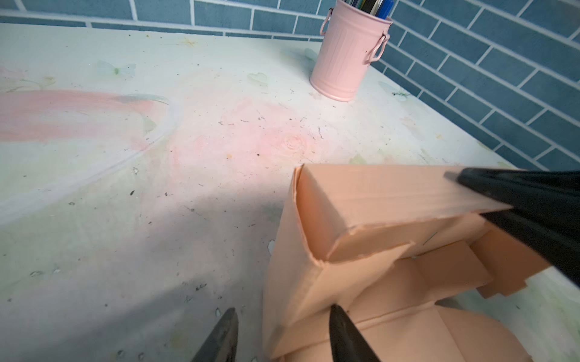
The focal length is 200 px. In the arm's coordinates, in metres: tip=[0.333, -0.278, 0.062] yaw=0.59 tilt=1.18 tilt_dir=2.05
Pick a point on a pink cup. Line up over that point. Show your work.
Pink cup: pixel (355, 35)
Spot straight below the gripper: (258, 336)
Offset right in the picture ≈ 0.107 m
Offset up in the picture ≈ 0.356 m
Picture right, in the arm's axes = (cos(yaw), sin(yaw)) = (cos(0.59), sin(0.59)) = (0.831, 0.556)
Picture up, in the arm's axes = (-sin(yaw), cos(yaw)) = (-0.556, 0.831)
Move = offset right * picture right + offset up * picture up = 0.107 * (0.831, 0.556) + 0.356 * (-0.556, 0.831) = (-0.109, 0.355) m
Target = tip + move = (0.333, -0.278) + (-0.109, 0.355) = (0.224, 0.077) m
Length of the move = sqrt((-0.109)^2 + 0.355^2) = 0.371 m
Lined up before moving (within 0.02 m)? 0.371 >= 0.02, so no
